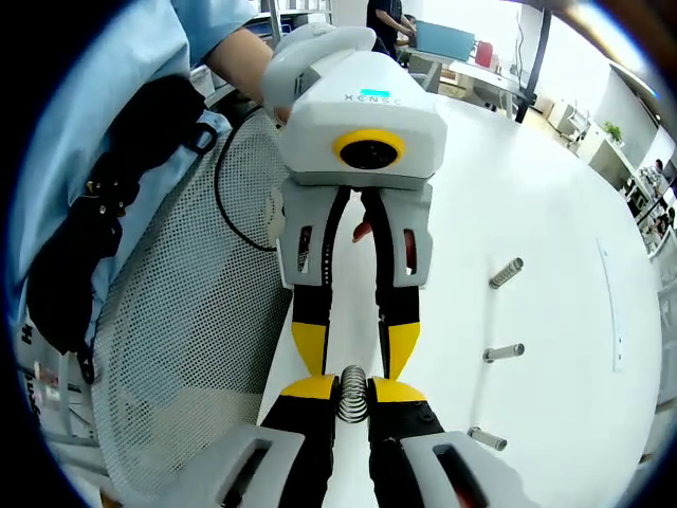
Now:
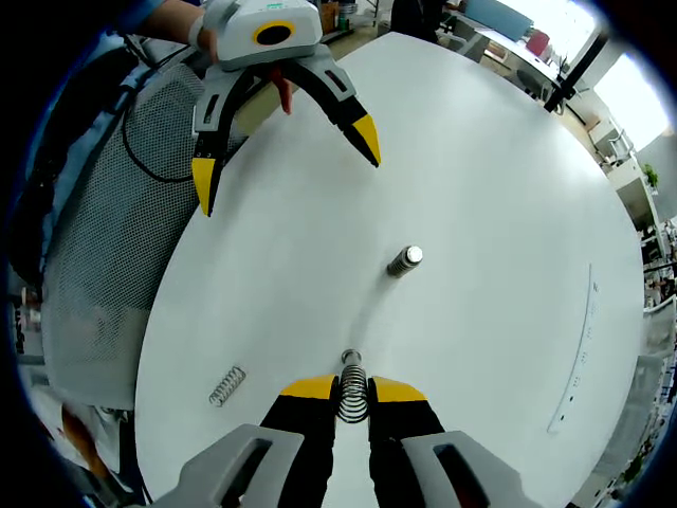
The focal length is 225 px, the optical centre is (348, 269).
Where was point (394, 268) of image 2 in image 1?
[499, 278]
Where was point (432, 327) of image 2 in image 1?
[526, 315]
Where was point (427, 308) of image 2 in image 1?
[519, 303]
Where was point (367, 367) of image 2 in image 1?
[500, 359]
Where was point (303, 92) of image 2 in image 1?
hidden
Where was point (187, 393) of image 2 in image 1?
[339, 456]
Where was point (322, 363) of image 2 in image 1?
[471, 368]
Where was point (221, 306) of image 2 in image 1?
[370, 353]
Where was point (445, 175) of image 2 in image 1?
[492, 206]
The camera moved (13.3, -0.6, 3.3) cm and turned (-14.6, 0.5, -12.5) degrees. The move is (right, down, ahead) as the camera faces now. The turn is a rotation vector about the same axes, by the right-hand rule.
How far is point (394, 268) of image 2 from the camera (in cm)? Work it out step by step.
In image 1: (499, 278)
Lens distortion: too large to triangulate
Depth by eye ≈ 19.1 cm
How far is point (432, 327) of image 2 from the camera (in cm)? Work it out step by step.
In image 1: (526, 315)
Lens distortion: too large to triangulate
Depth by eye ≈ 19.8 cm
